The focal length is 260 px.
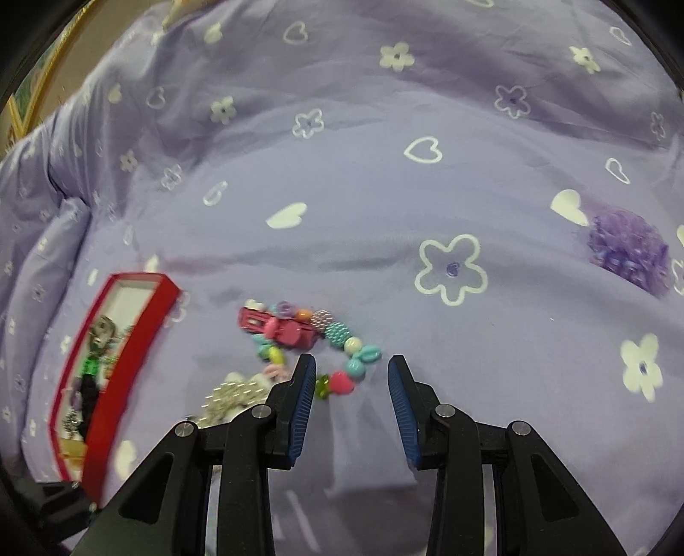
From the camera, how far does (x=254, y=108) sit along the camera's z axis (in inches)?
10.99

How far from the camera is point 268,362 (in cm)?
15.1

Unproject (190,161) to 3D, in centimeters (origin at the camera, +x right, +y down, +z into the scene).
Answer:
(-24.5, -20.6, 31.9)

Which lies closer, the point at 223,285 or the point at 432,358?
the point at 432,358

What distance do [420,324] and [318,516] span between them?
11.2cm

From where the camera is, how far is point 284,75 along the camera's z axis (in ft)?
0.83

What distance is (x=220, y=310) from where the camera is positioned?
0.19 metres

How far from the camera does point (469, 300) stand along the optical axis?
13.2 centimetres

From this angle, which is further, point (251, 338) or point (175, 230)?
point (175, 230)

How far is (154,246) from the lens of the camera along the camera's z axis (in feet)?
0.99

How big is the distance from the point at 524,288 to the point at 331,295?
114mm

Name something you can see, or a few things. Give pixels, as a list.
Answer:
- colourful bead bracelet (344, 345)

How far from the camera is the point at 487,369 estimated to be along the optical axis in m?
0.11

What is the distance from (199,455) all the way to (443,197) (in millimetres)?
213

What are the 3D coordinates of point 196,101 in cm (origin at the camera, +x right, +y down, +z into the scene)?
(-22.7, -28.8, 26.6)

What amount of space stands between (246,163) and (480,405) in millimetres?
338

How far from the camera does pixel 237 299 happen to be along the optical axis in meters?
0.19

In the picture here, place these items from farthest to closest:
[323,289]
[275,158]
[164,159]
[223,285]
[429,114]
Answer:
[164,159], [275,158], [429,114], [223,285], [323,289]
